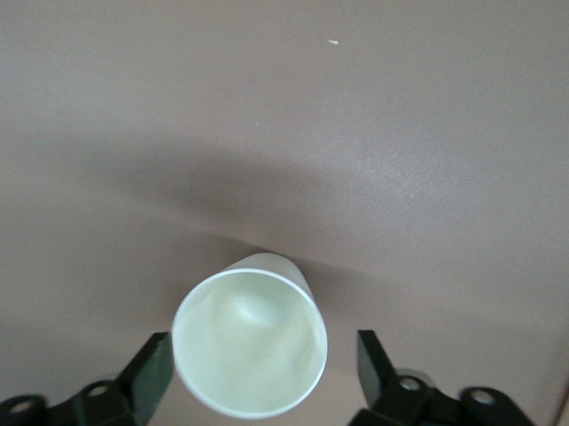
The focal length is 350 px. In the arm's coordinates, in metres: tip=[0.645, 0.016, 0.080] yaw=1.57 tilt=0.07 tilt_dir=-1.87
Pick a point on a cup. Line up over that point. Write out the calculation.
Cup: pixel (250, 342)
Where the gripper would land: (277, 289)
Offset right in the picture ≈ -0.016 m
Offset up in the picture ≈ -0.027 m
Picture right, in the arm's axes = (cos(yaw), sin(yaw)) = (cos(1.57), sin(1.57)) = (0.001, 1.000)
Picture up, in the arm's axes = (-sin(yaw), cos(yaw)) = (-1.000, 0.001)
Move = offset right * picture right + offset up * picture up = -0.016 * (0.001, 1.000) + (-0.027) * (-1.000, 0.001) = (0.027, -0.016) m
Goal = tip + move = (0.645, 0.016) + (0.027, -0.016) = (0.672, 0.000) m
Distance to move = sqrt(0.027^2 + (-0.016)^2) = 0.031 m
Lined up to begin with (within 0.02 m)? 0.031 >= 0.02, so no
